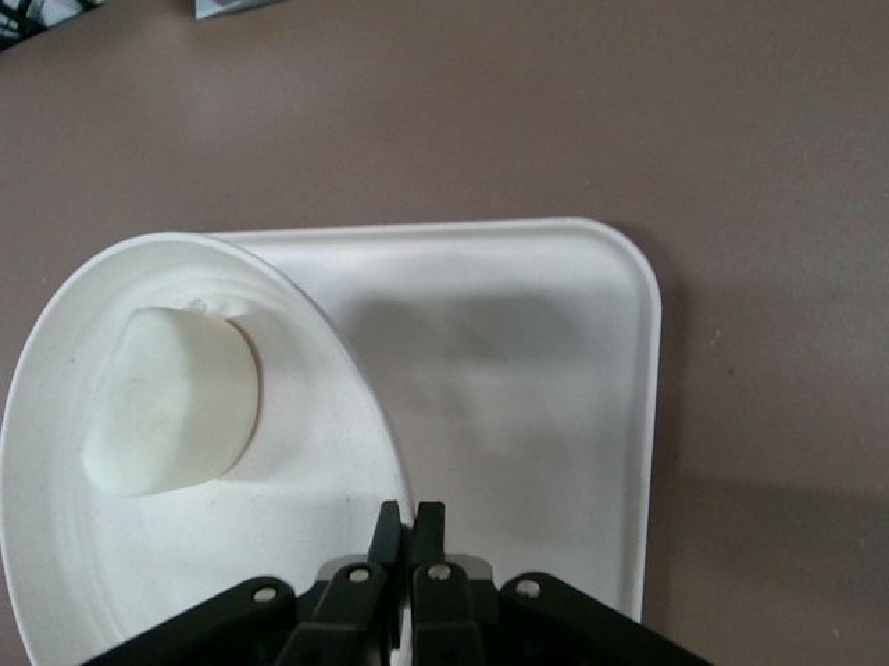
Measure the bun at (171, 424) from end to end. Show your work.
Physical size ≈ 6.1 cm
Edge pixels: (156, 493), (198, 309)
Size in the image = √((198 - 156)² + (493 - 309)²) = 189 px
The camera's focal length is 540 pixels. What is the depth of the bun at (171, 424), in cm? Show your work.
Distance = focal length × physical size / size in the image = 540 × 6.1 / 189 = 17.4 cm
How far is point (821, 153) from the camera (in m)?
0.173
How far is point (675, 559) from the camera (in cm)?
19.8
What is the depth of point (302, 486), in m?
0.195
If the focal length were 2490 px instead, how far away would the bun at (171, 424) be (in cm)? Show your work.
Distance = focal length × physical size / size in the image = 2490 × 6.1 / 189 = 80.4 cm
